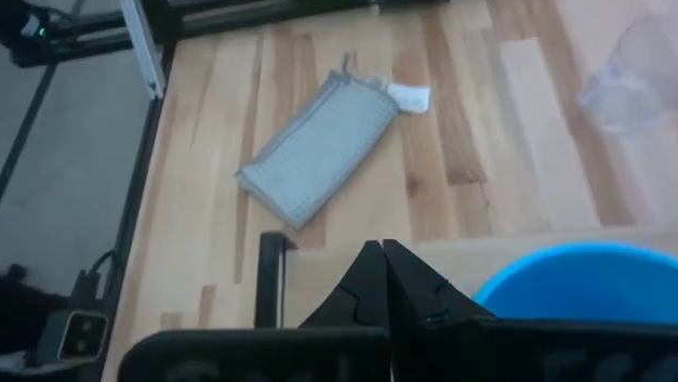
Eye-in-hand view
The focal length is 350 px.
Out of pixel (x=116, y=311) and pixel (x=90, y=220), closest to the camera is pixel (x=116, y=311).
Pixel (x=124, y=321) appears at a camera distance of thirty-seven centimetres.
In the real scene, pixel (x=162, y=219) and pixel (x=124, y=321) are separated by twelve centimetres, point to point.
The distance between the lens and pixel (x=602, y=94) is thirty-eight centimetres.
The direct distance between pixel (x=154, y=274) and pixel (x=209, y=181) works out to twelve centimetres.
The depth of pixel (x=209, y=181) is forty-two centimetres.
